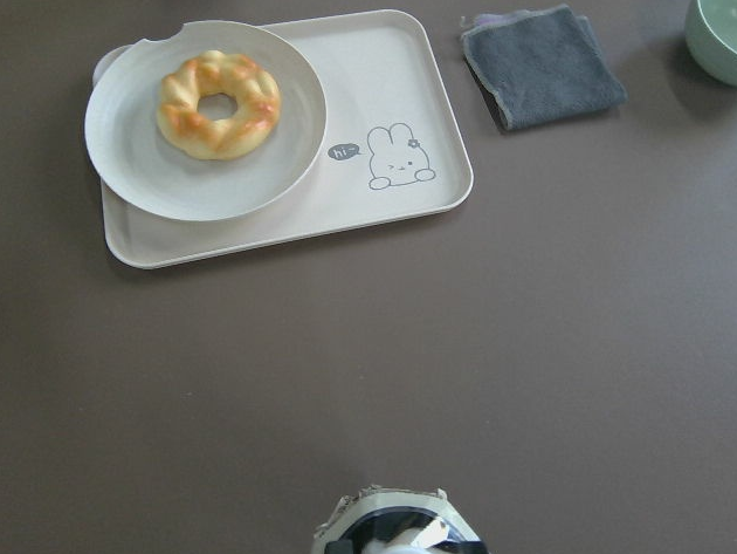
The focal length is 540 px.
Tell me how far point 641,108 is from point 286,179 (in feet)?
1.139

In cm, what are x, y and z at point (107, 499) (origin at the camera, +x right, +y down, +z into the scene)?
(-18.1, 15.4, 37.4)

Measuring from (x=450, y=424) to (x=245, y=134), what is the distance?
0.284 meters

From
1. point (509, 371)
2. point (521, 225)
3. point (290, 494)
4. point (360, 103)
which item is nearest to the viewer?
point (290, 494)

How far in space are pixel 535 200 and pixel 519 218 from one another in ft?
0.077

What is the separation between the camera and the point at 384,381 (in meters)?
0.416

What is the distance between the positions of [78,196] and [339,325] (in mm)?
242

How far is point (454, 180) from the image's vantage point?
47.9 cm

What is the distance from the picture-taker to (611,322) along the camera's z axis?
0.445 meters

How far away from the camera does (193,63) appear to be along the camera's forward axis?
0.468 m

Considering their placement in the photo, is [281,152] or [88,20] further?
[88,20]

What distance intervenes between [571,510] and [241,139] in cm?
38.1

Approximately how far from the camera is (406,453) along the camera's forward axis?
398 millimetres

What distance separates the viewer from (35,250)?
43.2 centimetres

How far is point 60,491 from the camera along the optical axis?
37.3 centimetres

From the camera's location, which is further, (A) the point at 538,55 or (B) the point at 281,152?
(A) the point at 538,55

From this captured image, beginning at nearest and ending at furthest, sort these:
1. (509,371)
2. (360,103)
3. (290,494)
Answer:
1. (290,494)
2. (509,371)
3. (360,103)

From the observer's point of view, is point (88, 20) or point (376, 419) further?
point (88, 20)

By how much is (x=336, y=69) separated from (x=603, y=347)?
1.120 feet

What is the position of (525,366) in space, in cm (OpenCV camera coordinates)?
(12.4, 7.0, 42.7)

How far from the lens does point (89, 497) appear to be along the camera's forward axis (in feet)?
1.225

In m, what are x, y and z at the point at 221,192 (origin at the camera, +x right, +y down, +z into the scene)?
(-0.123, -0.070, 0.455)

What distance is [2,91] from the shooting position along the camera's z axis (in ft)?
1.577
